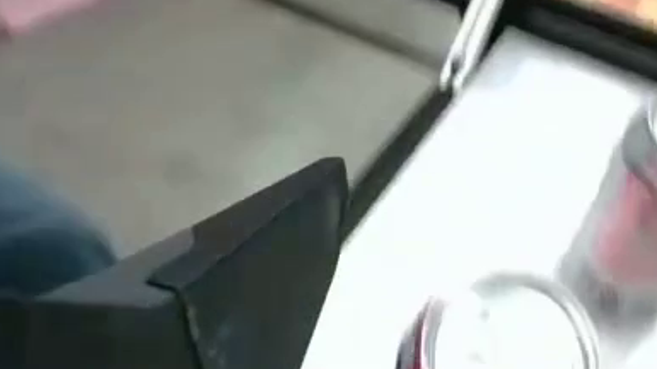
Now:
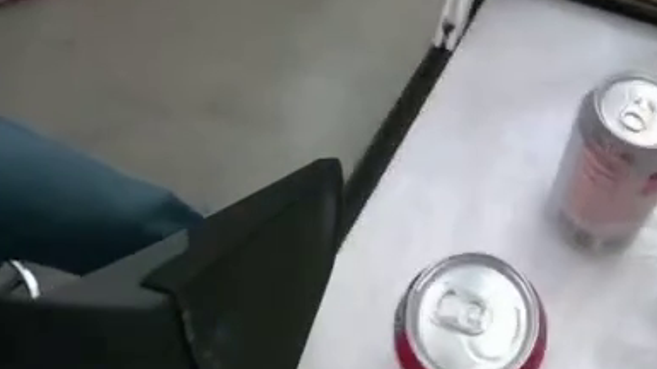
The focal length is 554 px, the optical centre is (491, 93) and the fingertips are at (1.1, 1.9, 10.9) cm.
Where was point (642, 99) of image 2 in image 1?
out of view
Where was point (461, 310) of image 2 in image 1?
[499, 335]
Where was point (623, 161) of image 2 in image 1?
out of view
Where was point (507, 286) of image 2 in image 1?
[556, 311]
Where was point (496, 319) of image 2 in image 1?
[545, 349]
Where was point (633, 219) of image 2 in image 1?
out of view
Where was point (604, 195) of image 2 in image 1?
[651, 239]
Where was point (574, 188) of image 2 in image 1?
[608, 235]
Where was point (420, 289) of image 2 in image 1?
[442, 309]
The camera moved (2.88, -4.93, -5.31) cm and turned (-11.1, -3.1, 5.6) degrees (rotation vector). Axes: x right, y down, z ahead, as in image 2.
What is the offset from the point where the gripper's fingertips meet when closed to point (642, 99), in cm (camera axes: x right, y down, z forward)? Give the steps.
In image 1: out of view, so can't triangulate
Estimated depth ≈ 30.3 cm
Right of the camera = (x - centre x) × depth / focal length = (642 - 491) × 30.3 / 554 = 8.3 cm
Down from the camera = (y - centre y) × depth / focal length = (99 - 93) × 30.3 / 554 = 0.3 cm
From the fingertips = (right, down, depth) - fingertips = (8.3, 0.3, 30.3) - (1.1, 1.9, 10.9) = (7.2, -1.6, 19.4) cm
Between the fingers? no
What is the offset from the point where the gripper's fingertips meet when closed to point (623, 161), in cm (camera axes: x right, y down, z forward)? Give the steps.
In image 1: out of view, so can't triangulate
Estimated depth ≈ 29.4 cm
Right of the camera = (x - centre x) × depth / focal length = (623 - 491) × 29.4 / 554 = 7.0 cm
Down from the camera = (y - centre y) × depth / focal length = (161 - 93) × 29.4 / 554 = 3.6 cm
From the fingertips = (right, down, depth) - fingertips = (7.0, 3.6, 29.4) - (1.1, 1.9, 10.9) = (5.9, 1.7, 18.5) cm
Between the fingers? no
